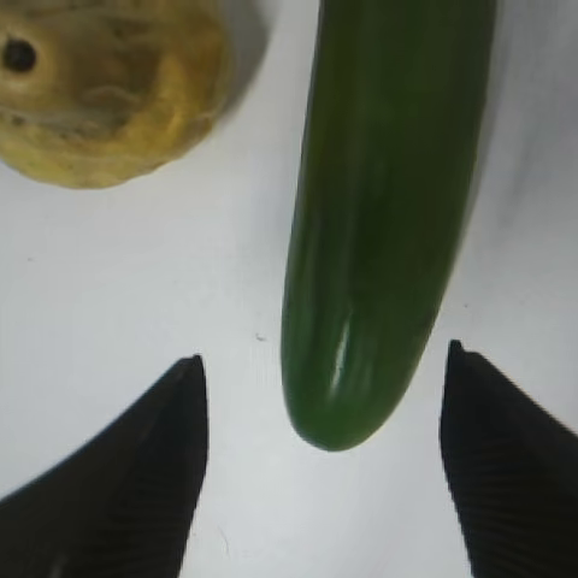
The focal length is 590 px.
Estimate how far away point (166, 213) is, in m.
0.203
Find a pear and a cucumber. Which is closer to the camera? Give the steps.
Pear: pixel (88, 84), depth ≈ 12.3 cm
Cucumber: pixel (388, 181), depth ≈ 15.1 cm
Depths: 12.3 < 15.1
Closer: pear
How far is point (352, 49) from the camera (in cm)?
15.0
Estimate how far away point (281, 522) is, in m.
0.215
